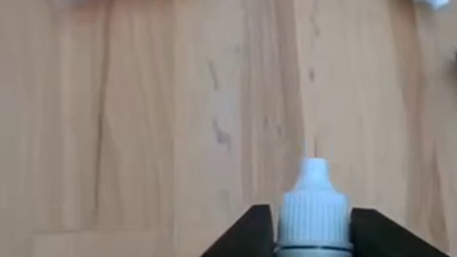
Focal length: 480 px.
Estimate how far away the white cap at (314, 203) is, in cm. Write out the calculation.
Physical span: about 1.3 cm
Edges: (282, 203), (347, 203)
Span in the image = 347 - 282 = 65 px
Distance = focal length * physical span / span in the image = 480 * 1.3 / 65 = 9.6 cm
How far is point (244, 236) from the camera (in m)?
0.087
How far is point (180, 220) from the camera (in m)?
0.165
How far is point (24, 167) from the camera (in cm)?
16.8
